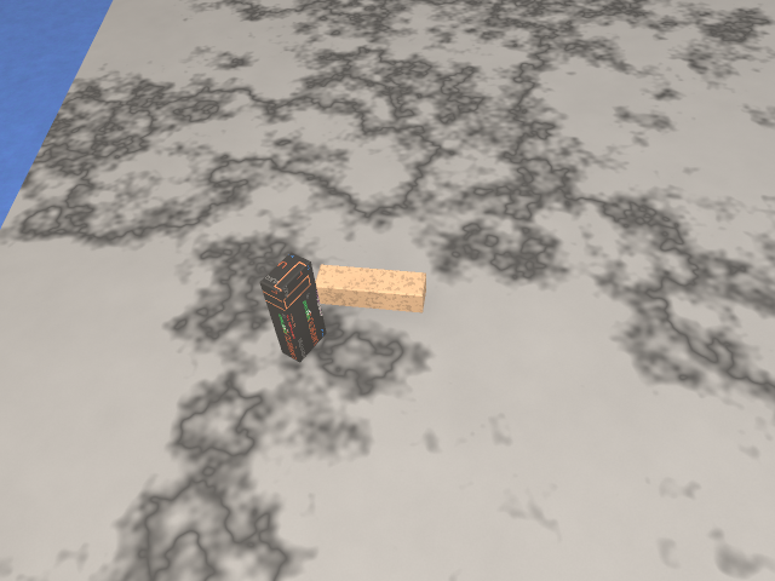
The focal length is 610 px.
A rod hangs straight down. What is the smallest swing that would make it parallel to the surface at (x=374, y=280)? Around 90°
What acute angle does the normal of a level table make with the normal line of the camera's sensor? Around 41°
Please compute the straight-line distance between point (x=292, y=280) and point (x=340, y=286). Around 6 centimetres
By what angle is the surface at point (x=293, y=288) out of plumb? Around 1°
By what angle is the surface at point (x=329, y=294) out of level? Around 89°
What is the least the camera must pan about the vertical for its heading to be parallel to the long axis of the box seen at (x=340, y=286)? Around 77°
